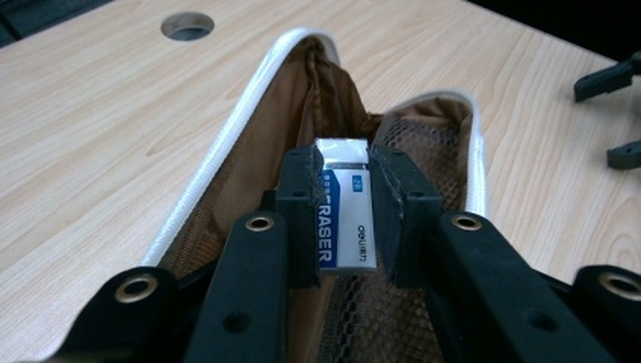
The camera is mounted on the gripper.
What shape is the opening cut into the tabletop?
The opening is round.
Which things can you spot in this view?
There is a black gripper, an eraser, an open brown mesh pouch with white edging, and a light wooden table.
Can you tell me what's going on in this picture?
A black gripper is holding a small eraser over an open brown pouch on a light wood-grain table.
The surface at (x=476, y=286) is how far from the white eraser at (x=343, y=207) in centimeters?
~5.3 cm
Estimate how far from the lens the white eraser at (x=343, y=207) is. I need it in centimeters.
~10.6 cm
